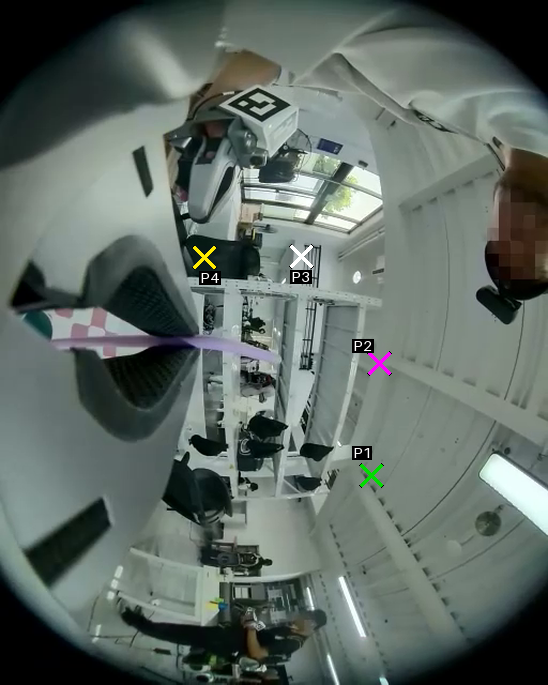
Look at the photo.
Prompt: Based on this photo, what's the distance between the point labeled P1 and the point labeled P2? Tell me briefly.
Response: Best guess: 1.70 metres.

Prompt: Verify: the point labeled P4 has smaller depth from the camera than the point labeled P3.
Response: Yes.

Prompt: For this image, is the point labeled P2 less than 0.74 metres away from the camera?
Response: No.

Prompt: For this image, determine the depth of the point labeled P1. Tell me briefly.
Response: Estimated at 1.75 metres.

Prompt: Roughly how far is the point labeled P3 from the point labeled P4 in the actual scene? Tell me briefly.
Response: Around 6.41 metres, point to point.

